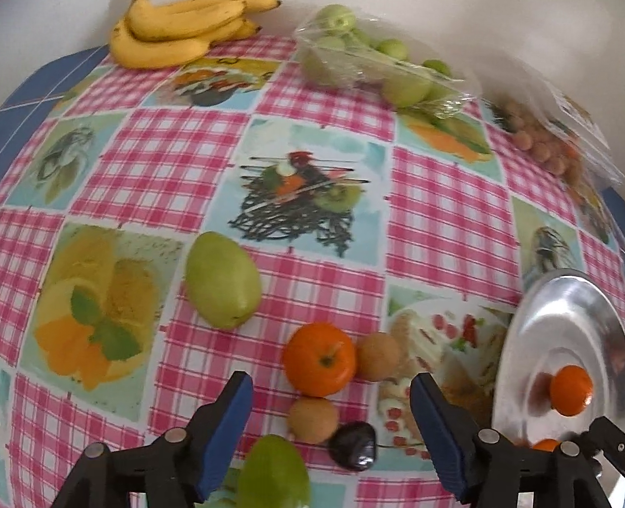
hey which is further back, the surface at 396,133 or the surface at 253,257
the surface at 396,133
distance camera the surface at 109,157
20.8 centimeters
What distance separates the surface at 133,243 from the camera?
17.7 centimeters
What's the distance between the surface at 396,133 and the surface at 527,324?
19.9 centimeters
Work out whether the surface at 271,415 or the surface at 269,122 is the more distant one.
the surface at 269,122
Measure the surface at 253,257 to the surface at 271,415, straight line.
9.4 centimeters
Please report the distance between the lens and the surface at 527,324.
18.0 centimeters
